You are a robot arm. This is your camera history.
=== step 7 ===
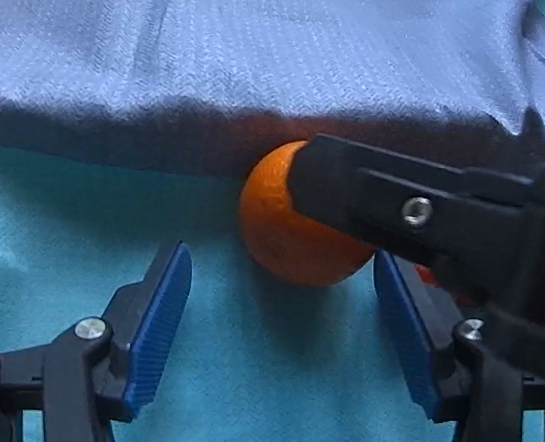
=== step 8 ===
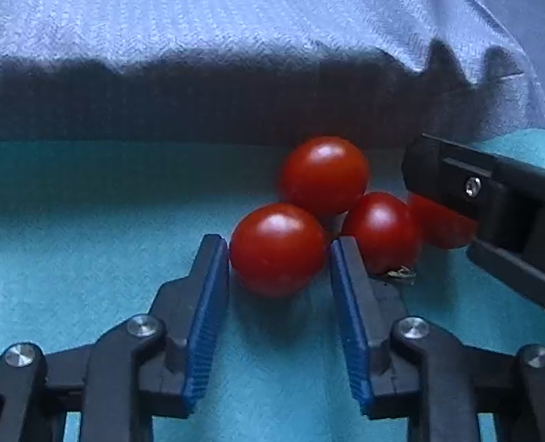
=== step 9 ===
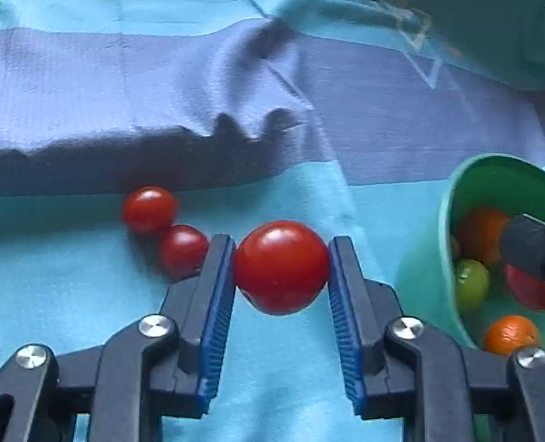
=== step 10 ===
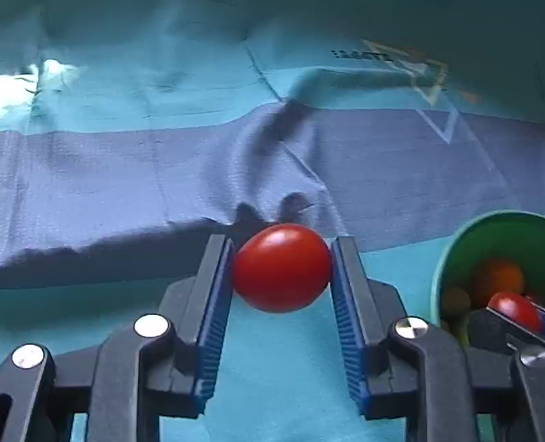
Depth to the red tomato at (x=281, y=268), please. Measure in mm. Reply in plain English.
Looking through the camera, the red tomato at (x=281, y=268) is about 112 millimetres away.
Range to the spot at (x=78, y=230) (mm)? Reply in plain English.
The depth of the spot at (x=78, y=230) is 252 millimetres.
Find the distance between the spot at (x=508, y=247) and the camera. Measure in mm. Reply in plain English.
The photo places the spot at (x=508, y=247) at a depth of 287 millimetres.
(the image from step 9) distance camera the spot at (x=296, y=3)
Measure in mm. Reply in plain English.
The camera sees the spot at (x=296, y=3) at a depth of 350 millimetres.
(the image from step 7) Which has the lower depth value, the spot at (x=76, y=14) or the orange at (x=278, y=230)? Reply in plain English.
The nearer to the camera, of the spot at (x=76, y=14) and the orange at (x=278, y=230), is the orange at (x=278, y=230).
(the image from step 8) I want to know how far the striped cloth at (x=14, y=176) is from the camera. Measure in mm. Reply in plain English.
From the lens, the striped cloth at (x=14, y=176) is about 109 millimetres away.
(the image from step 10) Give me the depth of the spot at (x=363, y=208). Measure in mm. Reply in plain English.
From where the picture was taken, the spot at (x=363, y=208) is about 343 millimetres away.
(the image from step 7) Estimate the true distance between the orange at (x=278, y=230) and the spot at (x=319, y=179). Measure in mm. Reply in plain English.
The segment joining the orange at (x=278, y=230) and the spot at (x=319, y=179) has a length of 30 millimetres.
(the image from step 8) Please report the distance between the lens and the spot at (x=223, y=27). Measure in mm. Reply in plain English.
Along the camera's viewing axis, the spot at (x=223, y=27) is 119 millimetres out.
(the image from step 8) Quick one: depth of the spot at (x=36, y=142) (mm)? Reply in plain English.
The z-distance from the camera to the spot at (x=36, y=142) is 112 millimetres.
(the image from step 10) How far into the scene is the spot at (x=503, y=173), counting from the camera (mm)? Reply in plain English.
The spot at (x=503, y=173) lies at roughly 415 millimetres from the camera.
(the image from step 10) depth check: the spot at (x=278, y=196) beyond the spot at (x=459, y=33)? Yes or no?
no
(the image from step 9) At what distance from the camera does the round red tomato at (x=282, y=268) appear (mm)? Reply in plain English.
From where the picture was taken, the round red tomato at (x=282, y=268) is about 112 millimetres away.
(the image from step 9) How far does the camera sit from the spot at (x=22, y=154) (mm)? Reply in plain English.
From the lens, the spot at (x=22, y=154) is about 183 millimetres away.
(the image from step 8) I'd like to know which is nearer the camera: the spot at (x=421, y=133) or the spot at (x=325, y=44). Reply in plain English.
Between the spot at (x=421, y=133) and the spot at (x=325, y=44), the lens is nearest to the spot at (x=325, y=44).
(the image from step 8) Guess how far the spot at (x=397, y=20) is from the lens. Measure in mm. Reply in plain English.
The depth at the spot at (x=397, y=20) is 144 millimetres.
